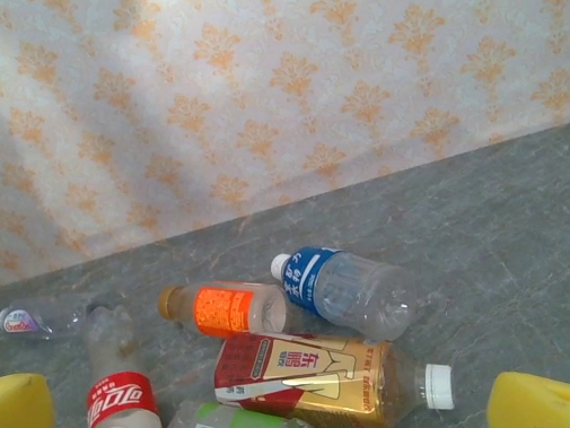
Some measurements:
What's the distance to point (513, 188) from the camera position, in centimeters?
48.7

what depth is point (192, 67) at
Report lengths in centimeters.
52.4

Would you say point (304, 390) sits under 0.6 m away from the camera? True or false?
True.

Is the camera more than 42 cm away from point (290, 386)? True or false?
False.

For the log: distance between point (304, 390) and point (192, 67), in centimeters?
38.5

